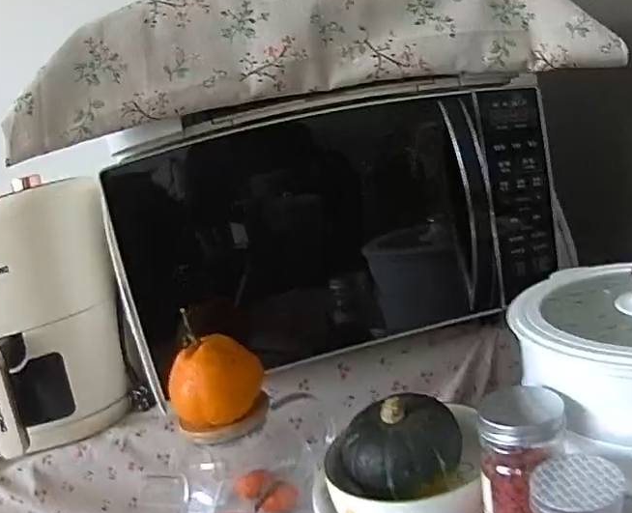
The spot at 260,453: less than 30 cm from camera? No.
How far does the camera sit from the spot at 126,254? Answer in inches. That's 21.4 in.
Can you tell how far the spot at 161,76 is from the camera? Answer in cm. The depth is 50.3 cm.
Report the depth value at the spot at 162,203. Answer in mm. That's 545 mm.
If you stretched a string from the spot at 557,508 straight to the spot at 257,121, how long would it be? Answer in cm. Around 41.9 cm.
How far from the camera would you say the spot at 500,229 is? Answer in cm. Depth: 60.0 cm.
